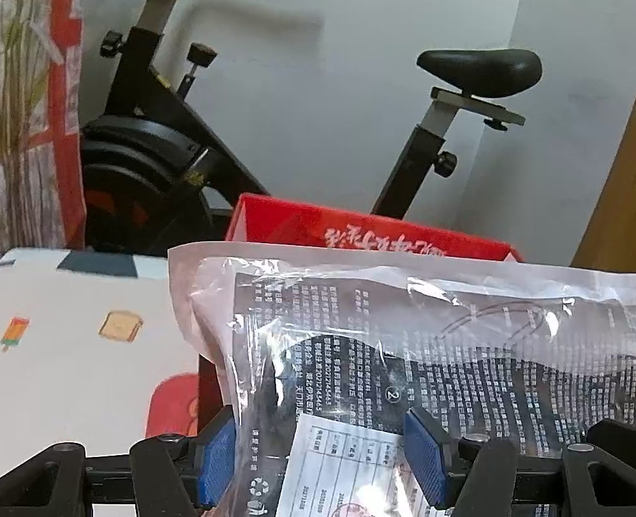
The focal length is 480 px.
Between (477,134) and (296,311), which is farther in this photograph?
(477,134)

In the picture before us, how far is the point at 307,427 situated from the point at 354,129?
3.625 feet

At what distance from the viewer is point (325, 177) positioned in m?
1.231

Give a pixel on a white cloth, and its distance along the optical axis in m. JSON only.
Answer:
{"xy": [46, 359], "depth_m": 0.389}

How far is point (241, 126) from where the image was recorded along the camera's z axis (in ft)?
3.780

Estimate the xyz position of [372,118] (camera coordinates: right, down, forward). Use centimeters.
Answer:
(13.5, -35.4, 116.4)

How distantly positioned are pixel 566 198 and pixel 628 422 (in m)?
0.764

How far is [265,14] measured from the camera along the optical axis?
102.6 cm

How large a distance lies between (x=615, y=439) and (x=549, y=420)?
0.101 ft

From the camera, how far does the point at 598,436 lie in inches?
6.06

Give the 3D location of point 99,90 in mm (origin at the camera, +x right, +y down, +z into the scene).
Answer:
(-527, -418, 1027)

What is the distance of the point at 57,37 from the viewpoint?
564 mm

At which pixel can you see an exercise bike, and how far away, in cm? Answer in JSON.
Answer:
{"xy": [180, 142], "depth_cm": 86.9}

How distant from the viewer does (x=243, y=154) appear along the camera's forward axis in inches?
46.60

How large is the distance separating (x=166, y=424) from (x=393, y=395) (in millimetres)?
275

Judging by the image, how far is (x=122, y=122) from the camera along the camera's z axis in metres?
0.834

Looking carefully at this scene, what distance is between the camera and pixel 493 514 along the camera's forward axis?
63 mm

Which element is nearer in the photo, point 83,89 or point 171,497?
point 171,497

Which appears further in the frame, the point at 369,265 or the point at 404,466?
the point at 369,265
